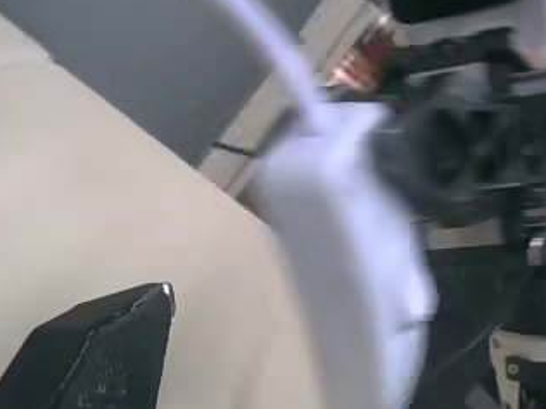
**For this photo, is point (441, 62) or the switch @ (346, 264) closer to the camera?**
the switch @ (346, 264)

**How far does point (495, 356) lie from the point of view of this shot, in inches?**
12 inches

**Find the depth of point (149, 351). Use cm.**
9 centimeters

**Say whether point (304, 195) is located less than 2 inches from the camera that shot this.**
no

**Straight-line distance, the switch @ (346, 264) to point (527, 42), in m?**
0.12 meters

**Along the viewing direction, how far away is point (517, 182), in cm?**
15 centimeters

